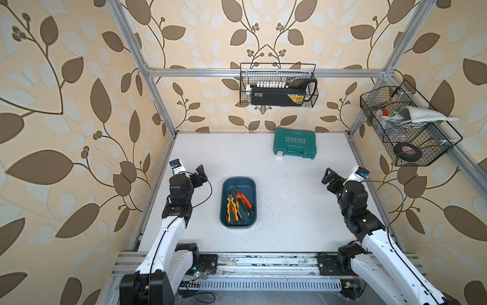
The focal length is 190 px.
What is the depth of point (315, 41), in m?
0.840
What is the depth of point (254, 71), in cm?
92.5
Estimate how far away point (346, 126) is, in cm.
124.3
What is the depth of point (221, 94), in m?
1.052
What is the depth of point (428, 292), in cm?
41.8
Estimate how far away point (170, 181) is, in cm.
62.3
